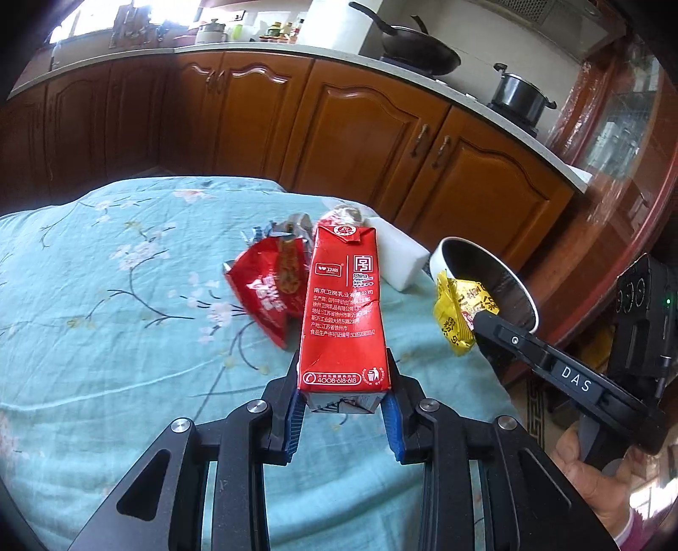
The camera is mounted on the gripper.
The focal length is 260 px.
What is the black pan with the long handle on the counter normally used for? Cooking or frying food
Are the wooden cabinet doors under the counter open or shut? The wooden cabinet doors are shut.
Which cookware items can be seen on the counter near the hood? A black pan and a dark pot
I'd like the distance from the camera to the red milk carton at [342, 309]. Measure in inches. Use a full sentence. The camera's distance to the red milk carton at [342, 309] comes out to 4.1 inches.
